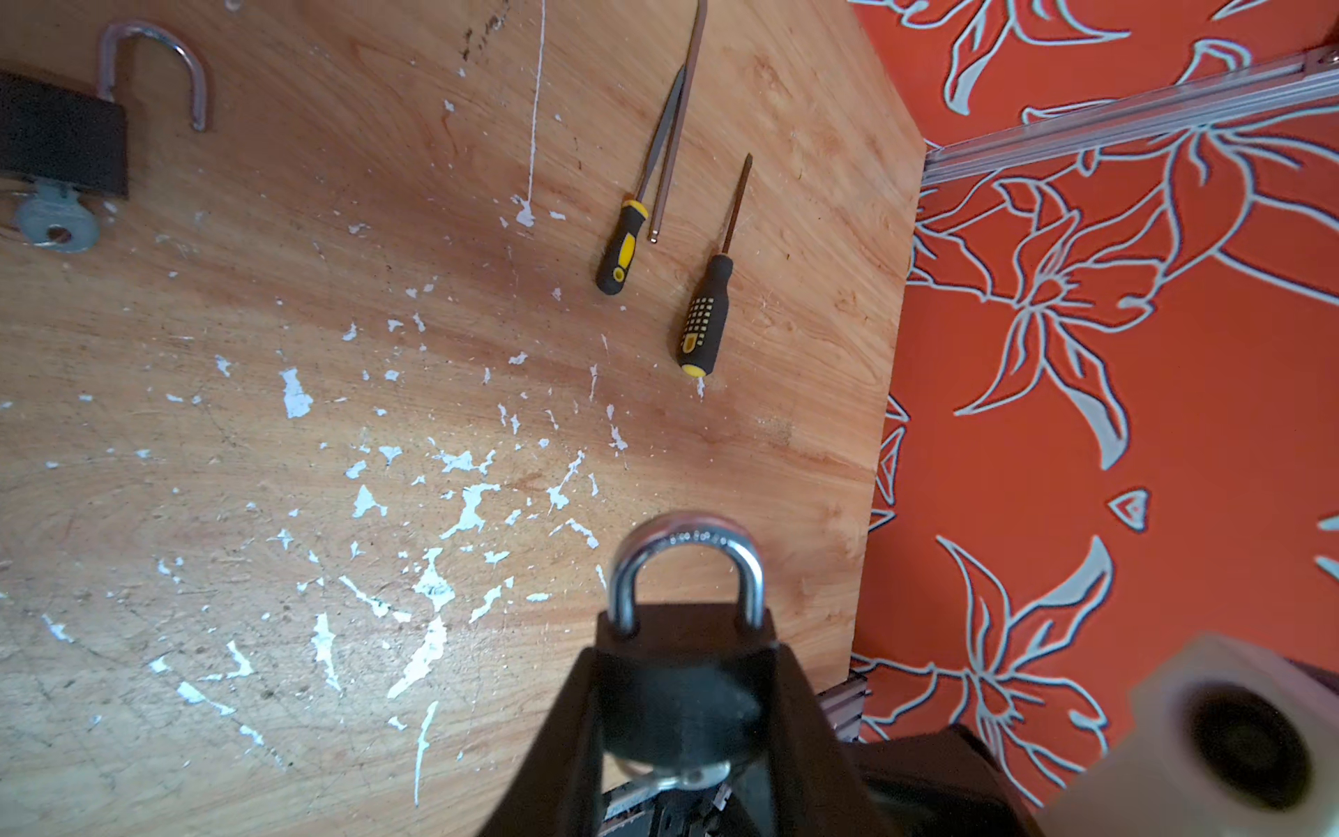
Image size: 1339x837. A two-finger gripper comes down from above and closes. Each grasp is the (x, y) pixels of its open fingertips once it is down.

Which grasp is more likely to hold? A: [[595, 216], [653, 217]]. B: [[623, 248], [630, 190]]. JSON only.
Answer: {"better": "A", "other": "too_narrow"}

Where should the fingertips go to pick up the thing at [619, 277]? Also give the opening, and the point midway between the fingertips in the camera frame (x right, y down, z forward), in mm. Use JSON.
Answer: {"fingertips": [[607, 201], [646, 236]], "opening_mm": 37, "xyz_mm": [-36, -115, 316]}

